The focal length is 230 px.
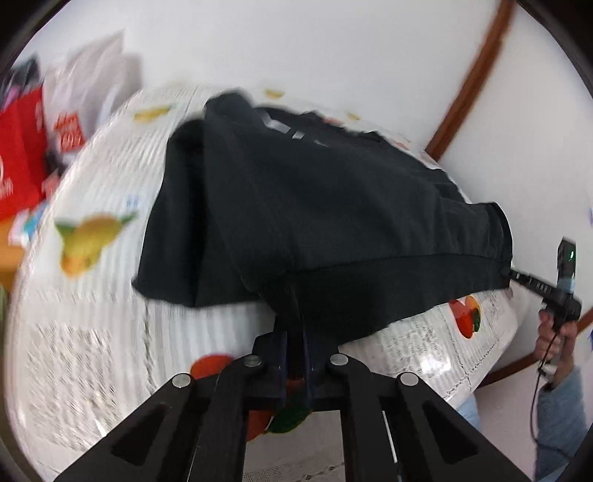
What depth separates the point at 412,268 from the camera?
170 millimetres

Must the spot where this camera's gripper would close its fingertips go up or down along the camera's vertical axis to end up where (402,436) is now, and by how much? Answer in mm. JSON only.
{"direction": "down", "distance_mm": 19}

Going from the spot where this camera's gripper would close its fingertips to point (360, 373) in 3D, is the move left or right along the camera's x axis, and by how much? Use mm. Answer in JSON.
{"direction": "right", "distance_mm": 22}

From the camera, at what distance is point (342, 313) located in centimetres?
13.3

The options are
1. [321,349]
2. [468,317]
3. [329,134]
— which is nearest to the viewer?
[321,349]

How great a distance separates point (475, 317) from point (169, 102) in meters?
0.53

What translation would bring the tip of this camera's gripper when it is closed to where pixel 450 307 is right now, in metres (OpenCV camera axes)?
(0.153, 0.016, 0.054)

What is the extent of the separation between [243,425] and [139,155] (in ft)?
0.82

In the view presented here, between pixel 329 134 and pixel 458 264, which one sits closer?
pixel 458 264

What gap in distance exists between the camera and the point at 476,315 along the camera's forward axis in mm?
195

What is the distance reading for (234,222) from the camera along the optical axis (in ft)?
0.37

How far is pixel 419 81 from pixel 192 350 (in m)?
0.88

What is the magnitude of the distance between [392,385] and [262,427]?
6.6cm

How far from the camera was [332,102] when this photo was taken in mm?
548

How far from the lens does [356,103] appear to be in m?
0.56

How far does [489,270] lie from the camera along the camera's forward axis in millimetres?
232

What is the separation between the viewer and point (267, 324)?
12.8 centimetres

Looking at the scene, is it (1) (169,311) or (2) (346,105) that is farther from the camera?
(2) (346,105)

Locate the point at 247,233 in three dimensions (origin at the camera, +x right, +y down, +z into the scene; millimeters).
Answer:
(-24, -11, 114)

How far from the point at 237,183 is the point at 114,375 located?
12.1 centimetres

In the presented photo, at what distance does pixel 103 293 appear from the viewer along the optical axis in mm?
101

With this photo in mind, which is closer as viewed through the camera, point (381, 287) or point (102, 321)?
point (102, 321)

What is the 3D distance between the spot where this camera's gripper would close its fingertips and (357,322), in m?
0.04

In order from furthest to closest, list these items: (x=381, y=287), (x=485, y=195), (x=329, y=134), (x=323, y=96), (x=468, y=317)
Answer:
(x=485, y=195) > (x=323, y=96) > (x=329, y=134) > (x=468, y=317) > (x=381, y=287)

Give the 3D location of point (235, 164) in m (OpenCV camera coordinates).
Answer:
(-0.031, -0.049, 0.112)

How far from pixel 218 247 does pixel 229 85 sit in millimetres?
517

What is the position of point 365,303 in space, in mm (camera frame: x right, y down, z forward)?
(45, 30, 140)
